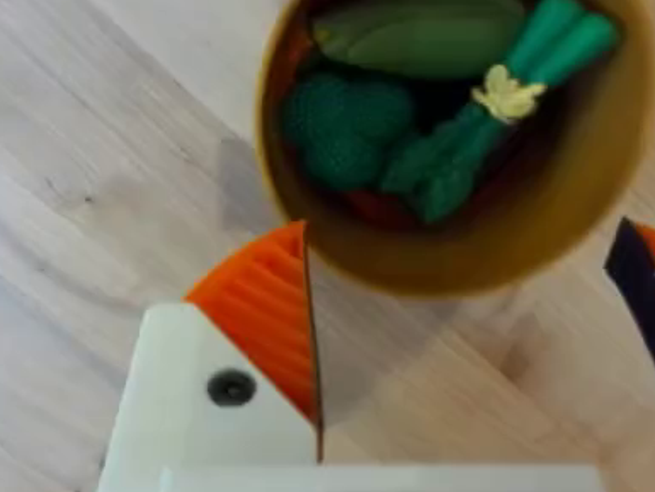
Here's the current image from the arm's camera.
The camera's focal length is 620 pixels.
Find the depth of the spot at pixel 480,402. Answer in a sentence.
=> From the lens, the spot at pixel 480,402 is about 14.0 inches away.
How far is the vegetable at 487,96 from me, looking through this camera? Answer in a sentence.
=> The distance from the camera to the vegetable at 487,96 is 10.2 inches.
Could you estimate how far the bucket at 455,113 is from the camera? Answer in a sentence.
=> Looking through the camera, the bucket at 455,113 is about 10.9 inches away.
The spot at pixel 395,22: more than 4.2 inches from the lens or not? (yes/no)
=> yes
Determine whether the spot at pixel 470,343 is located at a distance greater than 27 inches from the camera. (yes/no)
=> no
Quick one: depth of the spot at pixel 203,84? Answer in a sentence.
=> The camera sees the spot at pixel 203,84 at a depth of 11.8 inches.
What's the z-distance of the spot at pixel 337,363 from the camera? Answer in a sentence.
=> Relative to the camera, the spot at pixel 337,363 sits at a depth of 13.5 inches.
